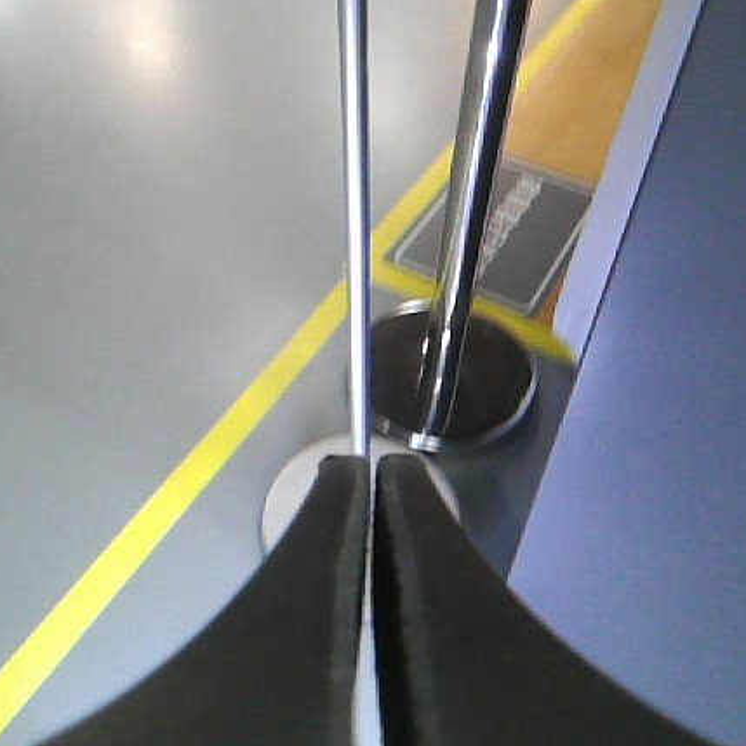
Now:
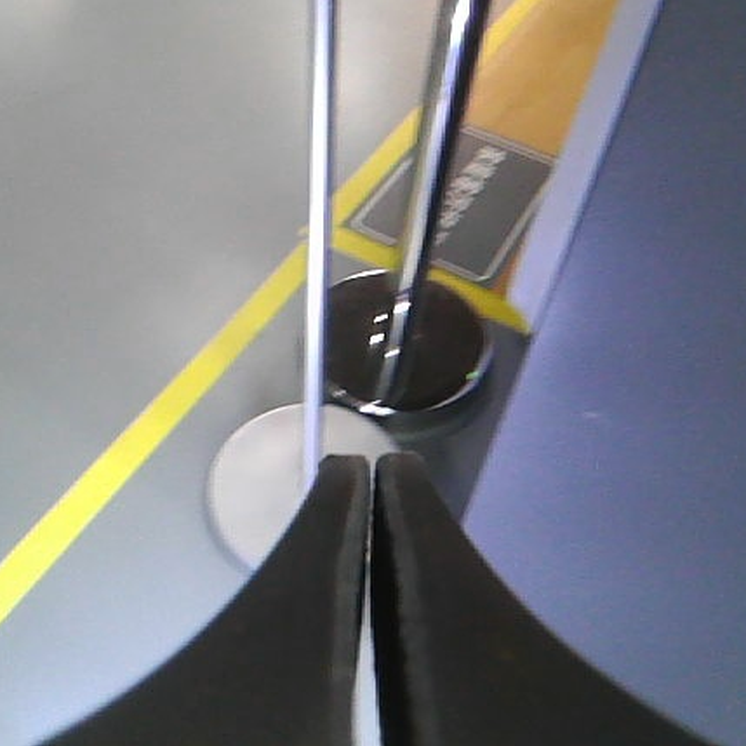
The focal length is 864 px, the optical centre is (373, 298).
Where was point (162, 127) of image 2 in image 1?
[208, 168]
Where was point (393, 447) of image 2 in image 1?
[441, 479]
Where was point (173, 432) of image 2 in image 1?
[224, 466]
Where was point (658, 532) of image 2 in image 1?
[707, 564]
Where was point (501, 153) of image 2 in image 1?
[540, 184]
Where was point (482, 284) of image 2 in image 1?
[526, 314]
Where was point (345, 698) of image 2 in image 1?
on the gripper
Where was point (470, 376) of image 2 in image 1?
[516, 408]
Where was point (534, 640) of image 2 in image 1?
on the gripper
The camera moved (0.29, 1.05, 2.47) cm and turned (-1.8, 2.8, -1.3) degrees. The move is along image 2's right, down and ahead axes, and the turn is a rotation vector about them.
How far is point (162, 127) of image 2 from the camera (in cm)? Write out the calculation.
In image 1: (208, 168)
Lens distortion: small
Corrected for the turn = (208, 168) rotated by (1.8, -2.8, 1.3) degrees = (166, 134)
Shift in y = 134 − 127 = 7 px, too small to triangulate
Depth by eye ≈ 168.7 cm
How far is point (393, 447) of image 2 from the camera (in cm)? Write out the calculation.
In image 1: (441, 479)
Lens distortion: small
Corrected for the turn = (441, 479) rotated by (1.8, -2.8, 1.3) degrees = (395, 451)
Shift in y = 451 − 447 = 4 px, too small to triangulate
Depth by eye ≈ 118.2 cm
